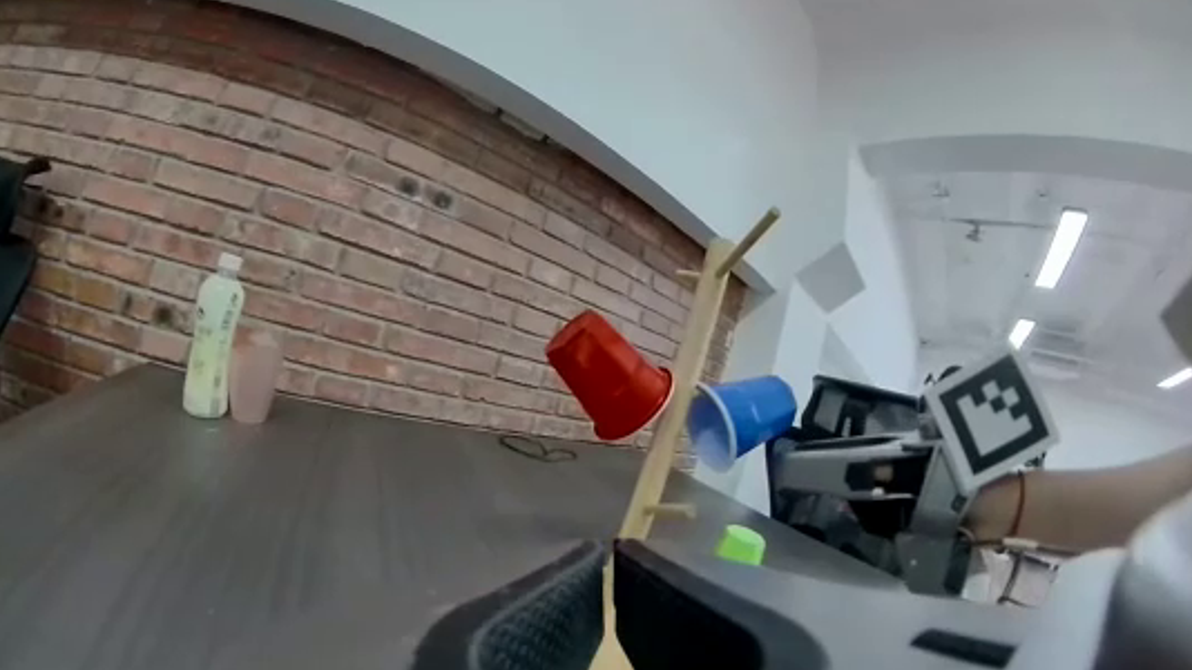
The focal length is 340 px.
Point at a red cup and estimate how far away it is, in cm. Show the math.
Pixel: (621, 389)
Opposite edges: (559, 331), (649, 421)
Apparent span = √((649 − 559)² + (421 − 331)²) = 127 px
Real span ≈ 8.5 cm
Depth = focal length × real span / apparent span = 340 × 8.5 / 127 = 22.8 cm
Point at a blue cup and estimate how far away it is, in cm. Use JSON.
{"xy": [735, 418], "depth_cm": 22.8}
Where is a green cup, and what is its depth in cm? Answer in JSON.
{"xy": [739, 546], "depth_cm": 33.3}
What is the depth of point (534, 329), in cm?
77.7
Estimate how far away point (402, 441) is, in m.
0.521
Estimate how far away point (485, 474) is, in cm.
50.6
